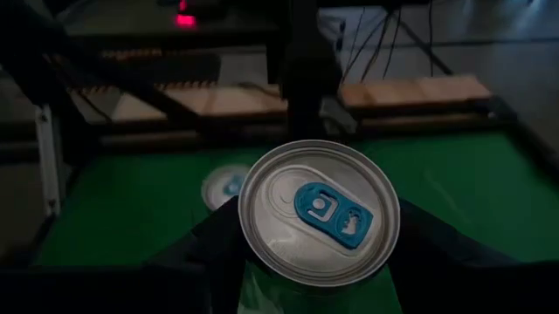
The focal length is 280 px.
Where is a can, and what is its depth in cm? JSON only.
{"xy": [222, 184], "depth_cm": 25.6}
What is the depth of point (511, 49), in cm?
264.7
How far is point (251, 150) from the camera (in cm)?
49.1
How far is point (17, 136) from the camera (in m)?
0.523
